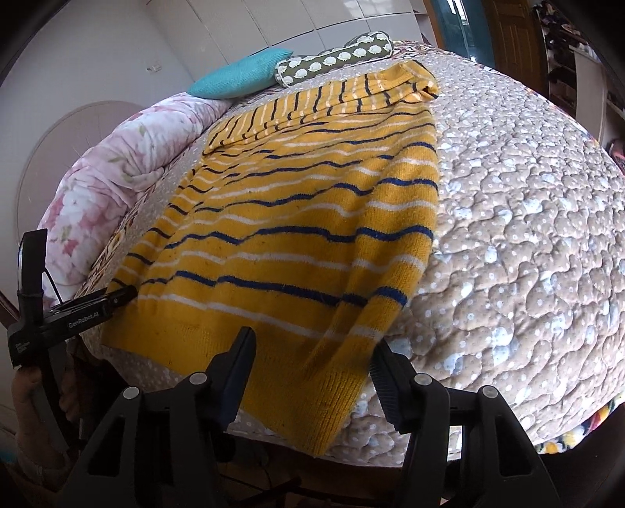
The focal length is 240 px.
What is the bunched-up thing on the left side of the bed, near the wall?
A pink floral comforter
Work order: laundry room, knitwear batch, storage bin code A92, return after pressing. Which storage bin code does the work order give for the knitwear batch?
Bin code A92
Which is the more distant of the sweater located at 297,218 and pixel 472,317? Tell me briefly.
The sweater located at 297,218, by depth.
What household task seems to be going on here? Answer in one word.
Folding
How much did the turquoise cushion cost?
Can't tell from the photo
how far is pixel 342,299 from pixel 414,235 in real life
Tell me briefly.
Close to 5.3 centimetres.
